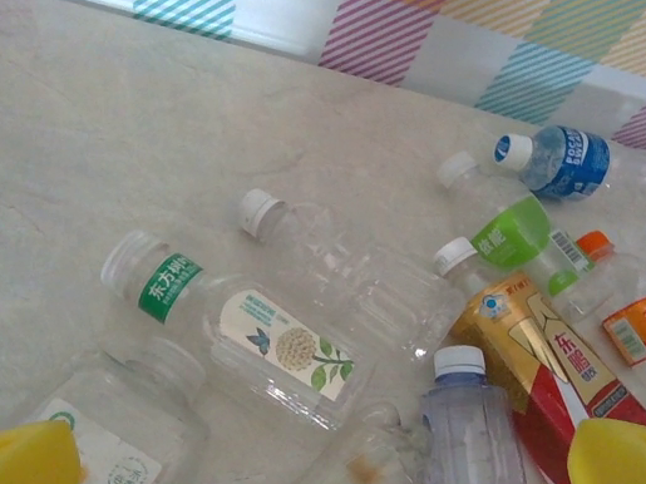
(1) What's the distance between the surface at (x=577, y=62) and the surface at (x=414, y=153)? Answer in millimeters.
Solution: 193
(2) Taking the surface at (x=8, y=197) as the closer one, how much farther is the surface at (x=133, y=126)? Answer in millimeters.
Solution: 60
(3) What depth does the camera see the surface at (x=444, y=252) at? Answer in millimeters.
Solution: 355
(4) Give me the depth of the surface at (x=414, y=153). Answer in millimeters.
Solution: 458
